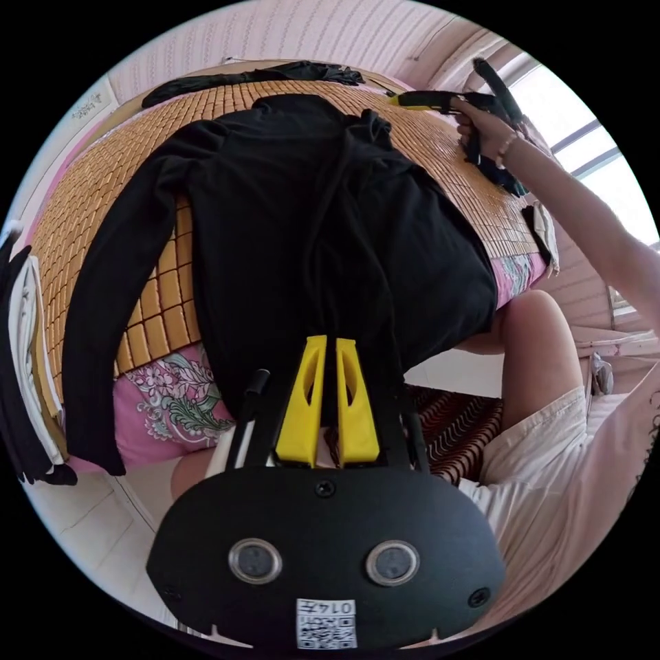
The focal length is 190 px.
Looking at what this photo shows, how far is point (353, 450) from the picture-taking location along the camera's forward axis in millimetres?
62

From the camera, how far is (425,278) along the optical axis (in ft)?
0.892

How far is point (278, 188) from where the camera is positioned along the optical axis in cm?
21.6

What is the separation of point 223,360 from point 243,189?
22.6cm

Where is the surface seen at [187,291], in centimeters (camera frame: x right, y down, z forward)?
(-16.5, -5.1, 18.1)

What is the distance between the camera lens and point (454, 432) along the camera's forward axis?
0.373 metres

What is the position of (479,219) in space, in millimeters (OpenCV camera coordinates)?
(401, -316, 374)

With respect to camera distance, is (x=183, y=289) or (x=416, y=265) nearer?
(x=183, y=289)

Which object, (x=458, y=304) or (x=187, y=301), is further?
(x=458, y=304)

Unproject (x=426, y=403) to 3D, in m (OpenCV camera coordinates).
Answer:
(0.303, 0.213, 0.553)

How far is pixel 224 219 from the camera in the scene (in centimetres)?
19.3

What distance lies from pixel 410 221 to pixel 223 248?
28.6 centimetres

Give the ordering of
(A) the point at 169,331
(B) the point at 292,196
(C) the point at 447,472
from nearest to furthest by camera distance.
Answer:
1. (A) the point at 169,331
2. (B) the point at 292,196
3. (C) the point at 447,472

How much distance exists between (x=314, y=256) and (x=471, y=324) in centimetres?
32.7

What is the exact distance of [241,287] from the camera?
19.4 centimetres

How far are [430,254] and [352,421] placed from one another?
1.010 ft

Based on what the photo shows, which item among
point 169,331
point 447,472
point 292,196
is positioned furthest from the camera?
point 447,472

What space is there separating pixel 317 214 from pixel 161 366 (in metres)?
0.264

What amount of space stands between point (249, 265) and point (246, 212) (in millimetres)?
78

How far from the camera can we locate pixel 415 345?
27.0 cm

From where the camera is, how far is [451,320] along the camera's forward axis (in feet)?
0.948

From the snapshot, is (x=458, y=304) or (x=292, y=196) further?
(x=458, y=304)

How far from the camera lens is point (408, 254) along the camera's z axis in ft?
0.870
